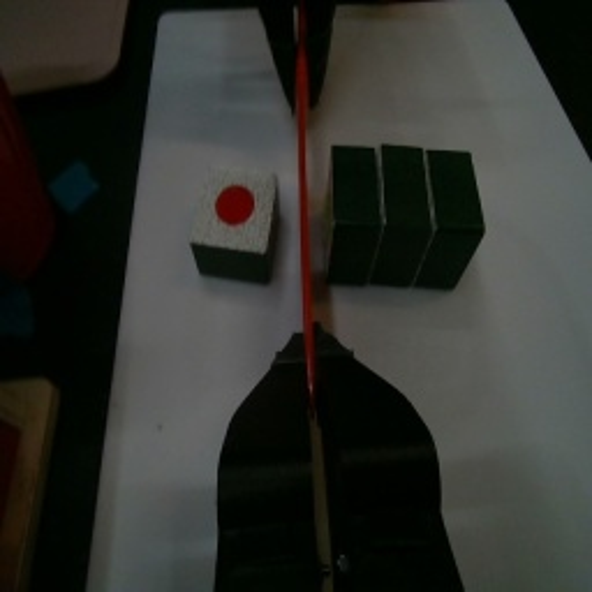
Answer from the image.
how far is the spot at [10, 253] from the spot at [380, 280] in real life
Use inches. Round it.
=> Estimated: 6 in.
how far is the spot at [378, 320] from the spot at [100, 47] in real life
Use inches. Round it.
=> Estimated: 8 in.
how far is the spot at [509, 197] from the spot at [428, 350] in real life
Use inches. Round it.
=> Estimated: 3 in.
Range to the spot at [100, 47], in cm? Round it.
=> Somewhere near 22 cm.
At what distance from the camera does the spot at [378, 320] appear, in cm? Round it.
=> The spot at [378, 320] sits about 16 cm away.
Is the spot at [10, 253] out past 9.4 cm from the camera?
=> yes
